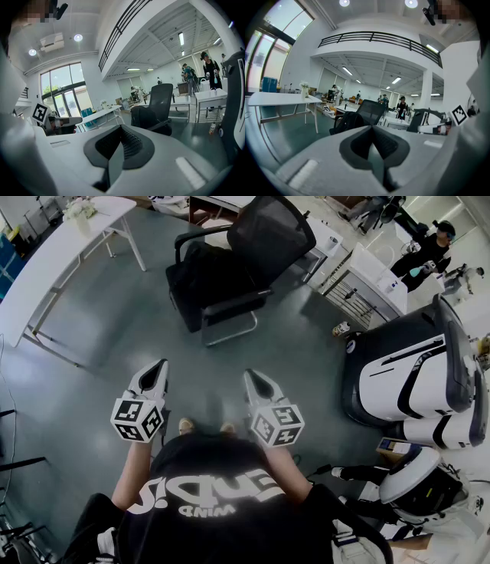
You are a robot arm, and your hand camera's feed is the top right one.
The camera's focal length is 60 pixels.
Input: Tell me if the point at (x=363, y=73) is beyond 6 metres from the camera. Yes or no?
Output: No
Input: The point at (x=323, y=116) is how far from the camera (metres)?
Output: About 1.680 metres
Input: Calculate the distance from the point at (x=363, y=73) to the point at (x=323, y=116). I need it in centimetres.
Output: About 366.0 centimetres
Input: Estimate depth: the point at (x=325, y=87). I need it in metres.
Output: About 3.957 metres
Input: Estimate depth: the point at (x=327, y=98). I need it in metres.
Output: About 3.969 metres
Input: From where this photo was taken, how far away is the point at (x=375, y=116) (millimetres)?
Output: About 816 millimetres
